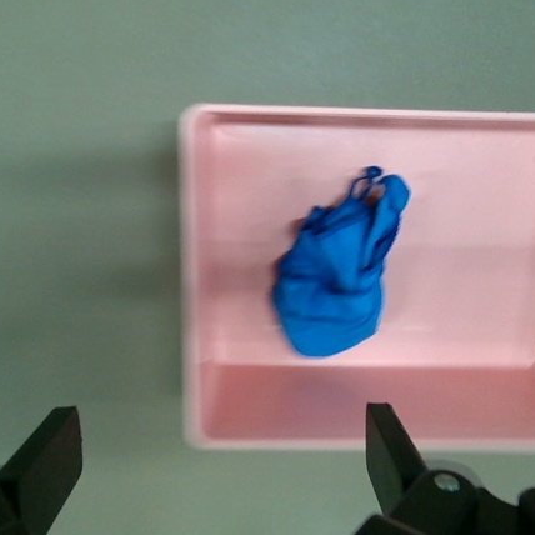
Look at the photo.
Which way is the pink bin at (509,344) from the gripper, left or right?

The answer is right.

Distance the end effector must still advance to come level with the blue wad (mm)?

225 millimeters or so.

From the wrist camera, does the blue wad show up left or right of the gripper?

The answer is right.

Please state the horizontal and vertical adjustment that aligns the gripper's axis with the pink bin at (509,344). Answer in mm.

Shift 243 millimeters right and 69 millimeters down.

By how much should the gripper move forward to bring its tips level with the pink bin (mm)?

263 millimeters in the pointing direction.

